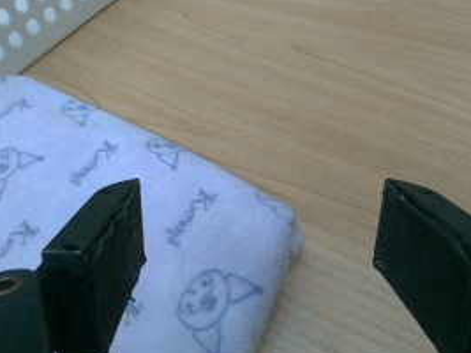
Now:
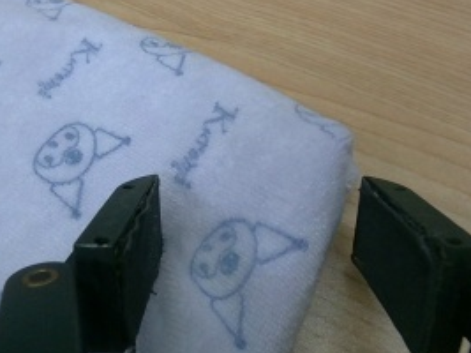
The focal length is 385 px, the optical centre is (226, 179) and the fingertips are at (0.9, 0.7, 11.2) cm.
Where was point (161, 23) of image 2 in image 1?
[161, 122]
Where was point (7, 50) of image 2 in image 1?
[49, 148]
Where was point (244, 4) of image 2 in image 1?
[224, 106]
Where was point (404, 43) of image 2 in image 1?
[344, 139]
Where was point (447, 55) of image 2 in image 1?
[374, 149]
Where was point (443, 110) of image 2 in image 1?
[370, 191]
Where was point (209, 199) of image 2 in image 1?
[194, 255]
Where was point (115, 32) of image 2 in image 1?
[128, 136]
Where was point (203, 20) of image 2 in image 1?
[193, 119]
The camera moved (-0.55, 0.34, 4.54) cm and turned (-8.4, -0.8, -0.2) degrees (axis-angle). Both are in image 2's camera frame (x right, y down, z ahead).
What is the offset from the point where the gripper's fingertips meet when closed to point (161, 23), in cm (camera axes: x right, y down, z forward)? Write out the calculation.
In image 1: (161, 122)
Lens distortion: small
Corrected for the turn = (161, 122) rotated by (8.4, 0.8, 0.2) degrees = (165, 63)
Shift in y = 63 - 23 = 40 px
Pixels from centre = 63 - 179 = -116 px
Depth = (focal length * move down - pixels from centre * move ahead) / shift = (385 * 0.34 - (-116) * 4.54) / 40 = (130.9 - (-526.64)) / 40 = 657.54 / 40 = 16.4 cm
Right of the camera = (x - centre x) * depth / focal length = (161 - 226) * 16.4 / 385 = -2.8 cm
Down from the camera = (y - centre y) * depth / focal length = (23 - 179) * 16.4 / 385 = -6.6 cm
From the fingertips = (right, down, depth) - fingertips = (-2.8, -6.6, 16.4) - (0.9, 0.7, 11.2) = (-3.7, -7.3, 5.2) cm
Between the fingers? no
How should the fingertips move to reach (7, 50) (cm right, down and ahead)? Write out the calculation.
In image 1: (49, 148)
Lens distortion: small
Corrected for the turn = (49, 148) rotated by (8.4, 0.8, 0.2) degrees = (52, 90)
Shift in x = 52 - 7 = 45 px
Pixels from centre = 52 - 226 = -174 px
Depth = (focal length * move right - pixels from centre * move ahead) / shift = (385 * (-0.55) - (-174) * 4.54) / 45 = (-211.75 - (-789.96)) / 45 = 578.21 / 45 = 12.8 cm
Right of the camera = (x - centre x) * depth / focal length = (7 - 226) * 12.8 / 385 = -7.3 cm
Down from the camera = (y - centre y) * depth / focal length = (50 - 179) * 12.8 / 385 = -4.3 cm
From the fingertips = (right, down, depth) - fingertips = (-7.3, -4.3, 12.8) - (0.9, 0.7, 11.2) = (-8.2, -5.0, 1.6) cm
Between the fingers? no
